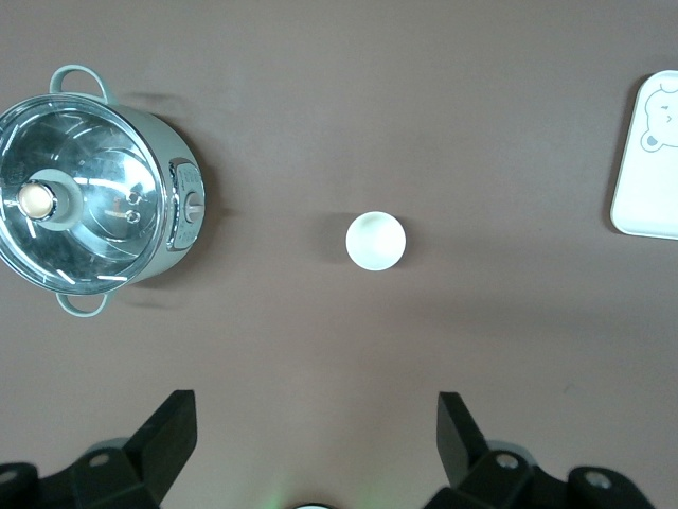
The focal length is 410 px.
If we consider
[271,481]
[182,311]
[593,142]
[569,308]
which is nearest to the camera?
[593,142]

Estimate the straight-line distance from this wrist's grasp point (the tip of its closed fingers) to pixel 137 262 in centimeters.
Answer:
43.2

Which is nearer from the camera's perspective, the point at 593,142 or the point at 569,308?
the point at 593,142

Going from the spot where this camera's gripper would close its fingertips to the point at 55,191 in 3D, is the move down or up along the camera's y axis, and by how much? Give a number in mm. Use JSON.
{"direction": "up", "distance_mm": 136}

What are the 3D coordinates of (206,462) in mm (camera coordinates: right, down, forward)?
(-235, 351, 702)

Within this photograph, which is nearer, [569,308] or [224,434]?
[569,308]

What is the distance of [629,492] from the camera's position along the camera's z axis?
0.09 metres

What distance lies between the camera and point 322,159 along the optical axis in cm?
60.0

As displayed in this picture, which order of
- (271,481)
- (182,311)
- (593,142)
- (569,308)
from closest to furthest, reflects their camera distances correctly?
1. (593,142)
2. (569,308)
3. (182,311)
4. (271,481)

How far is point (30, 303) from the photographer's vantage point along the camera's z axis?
0.67 meters

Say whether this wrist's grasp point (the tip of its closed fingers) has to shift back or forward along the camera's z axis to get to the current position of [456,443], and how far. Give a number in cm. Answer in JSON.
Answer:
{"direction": "back", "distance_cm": 4.0}

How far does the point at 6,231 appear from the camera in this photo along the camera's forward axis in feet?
1.68

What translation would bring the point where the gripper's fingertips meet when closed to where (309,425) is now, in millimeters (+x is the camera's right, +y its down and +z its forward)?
(-43, 213, 513)

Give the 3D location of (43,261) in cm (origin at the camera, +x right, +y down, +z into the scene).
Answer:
(-38.7, 0.3, 52.8)

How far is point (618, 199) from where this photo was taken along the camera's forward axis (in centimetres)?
57.5

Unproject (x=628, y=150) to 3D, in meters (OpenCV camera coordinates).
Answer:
(0.399, -0.152, 0.567)

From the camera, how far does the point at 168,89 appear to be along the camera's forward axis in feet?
1.96

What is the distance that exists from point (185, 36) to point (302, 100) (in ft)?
0.62

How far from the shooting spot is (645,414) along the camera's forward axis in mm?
638

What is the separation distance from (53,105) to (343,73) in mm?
365

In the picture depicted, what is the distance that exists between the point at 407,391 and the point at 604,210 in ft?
1.31

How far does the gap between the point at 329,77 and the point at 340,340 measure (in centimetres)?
39.1

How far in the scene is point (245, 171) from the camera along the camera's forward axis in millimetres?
610

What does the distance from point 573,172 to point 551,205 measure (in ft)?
0.18

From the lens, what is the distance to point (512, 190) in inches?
23.26

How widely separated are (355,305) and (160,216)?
11.99 inches

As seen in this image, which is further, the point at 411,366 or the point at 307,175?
the point at 411,366
